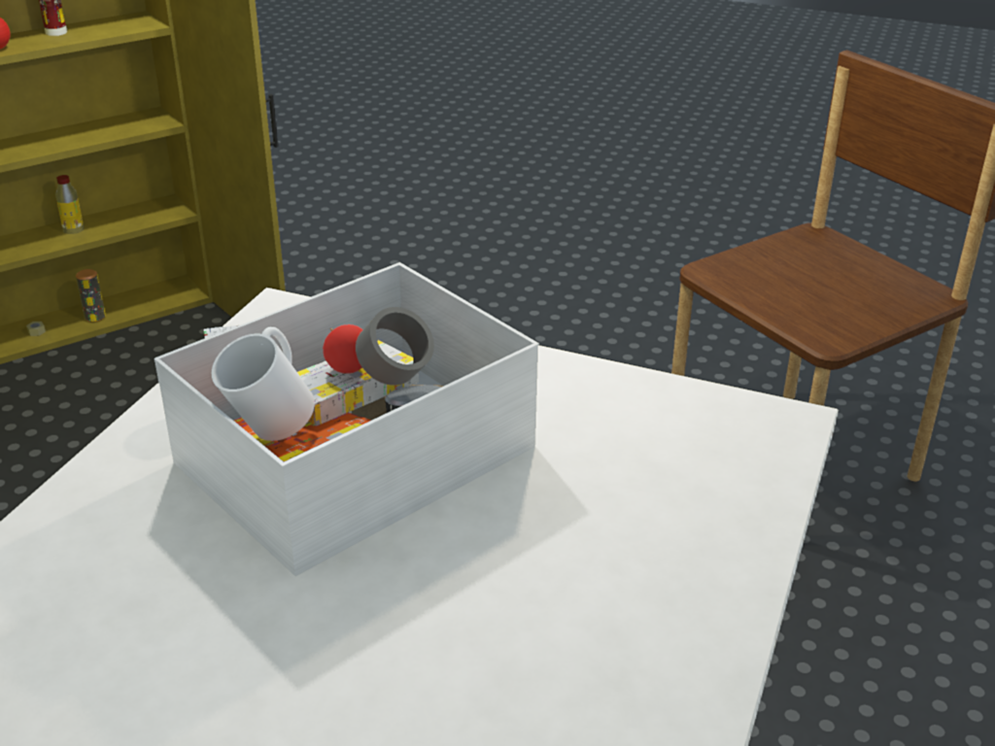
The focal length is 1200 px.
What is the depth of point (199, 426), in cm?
151.5
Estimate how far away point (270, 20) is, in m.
5.388
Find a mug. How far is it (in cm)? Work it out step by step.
Pixel: (270, 396)
Edge pixels: (239, 338), (285, 437)
Apparent span = √((285 − 239)² + (437 − 338)²) = 109 px
Real span ≈ 13.7 cm
Distance from the camera = focal length × real span ÷ apparent span = 1200 × 13.7 ÷ 109 = 150.8 cm
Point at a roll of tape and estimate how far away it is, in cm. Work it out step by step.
Pixel: (409, 331)
Edge pixels: (367, 373), (421, 319)
Apparent span = √((421 − 367)² + (373 − 319)²) = 76 px
Real span ≈ 10.4 cm
Distance from the camera = focal length × real span ÷ apparent span = 1200 × 10.4 ÷ 76 = 164.2 cm
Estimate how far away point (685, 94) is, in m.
4.637
